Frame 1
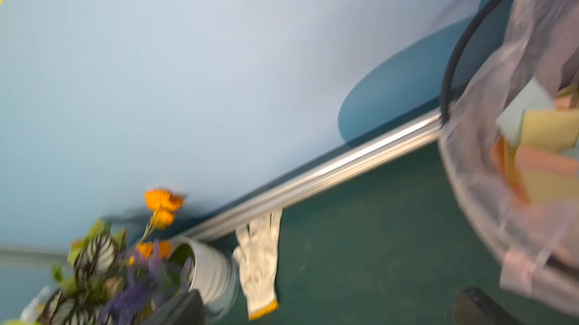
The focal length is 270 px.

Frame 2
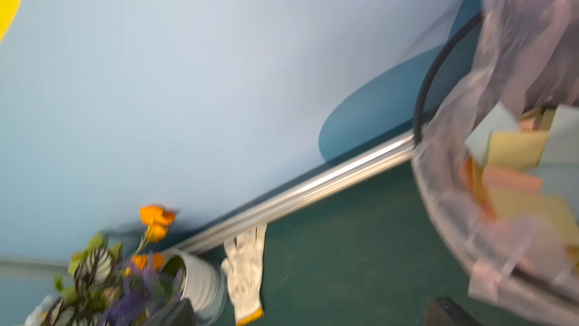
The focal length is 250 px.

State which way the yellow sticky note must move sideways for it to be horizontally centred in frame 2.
left
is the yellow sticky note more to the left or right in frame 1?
right
